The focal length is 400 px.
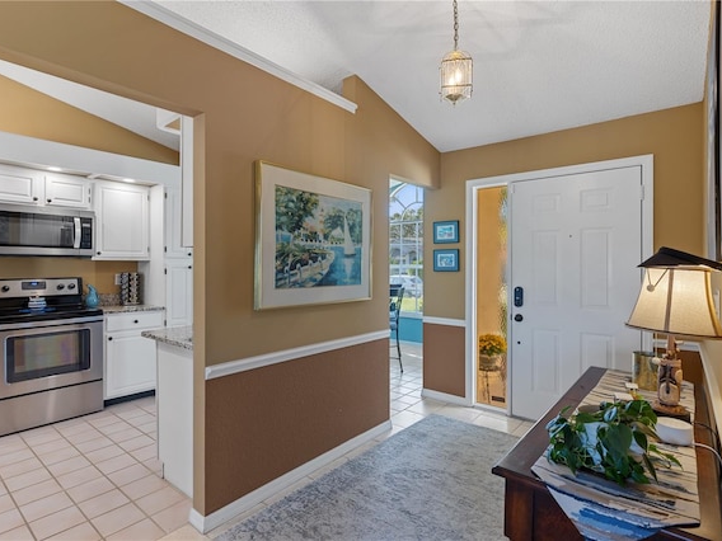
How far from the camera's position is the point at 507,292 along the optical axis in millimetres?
3674

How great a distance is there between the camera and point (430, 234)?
4.14 m

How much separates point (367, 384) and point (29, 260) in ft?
11.0

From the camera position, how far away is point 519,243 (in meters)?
3.57

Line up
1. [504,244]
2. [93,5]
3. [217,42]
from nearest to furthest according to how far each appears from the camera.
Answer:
[93,5], [217,42], [504,244]

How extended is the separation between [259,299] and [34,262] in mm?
2901

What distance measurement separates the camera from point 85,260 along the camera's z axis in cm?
410

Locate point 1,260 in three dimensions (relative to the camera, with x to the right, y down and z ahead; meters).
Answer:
(-3.23, -0.09, 3.55)

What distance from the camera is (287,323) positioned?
253cm

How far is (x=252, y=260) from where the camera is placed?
229 centimetres

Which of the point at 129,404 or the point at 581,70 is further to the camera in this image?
the point at 129,404

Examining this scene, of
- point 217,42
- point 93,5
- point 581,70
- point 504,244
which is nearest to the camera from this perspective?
point 93,5

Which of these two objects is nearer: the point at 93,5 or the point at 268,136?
the point at 93,5

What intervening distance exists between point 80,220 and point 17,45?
271 cm

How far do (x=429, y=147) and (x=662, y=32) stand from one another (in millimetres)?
1894

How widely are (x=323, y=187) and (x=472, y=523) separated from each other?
216 cm

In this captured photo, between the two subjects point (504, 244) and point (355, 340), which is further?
point (504, 244)

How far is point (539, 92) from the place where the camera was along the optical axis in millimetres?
2945

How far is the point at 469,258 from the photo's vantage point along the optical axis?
12.6ft

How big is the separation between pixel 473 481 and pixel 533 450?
151 centimetres

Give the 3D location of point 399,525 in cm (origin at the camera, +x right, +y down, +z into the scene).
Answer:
(21, 135, 213)

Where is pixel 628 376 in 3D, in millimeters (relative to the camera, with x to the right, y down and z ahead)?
(1436, 570, 2176)

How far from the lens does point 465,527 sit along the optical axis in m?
2.12
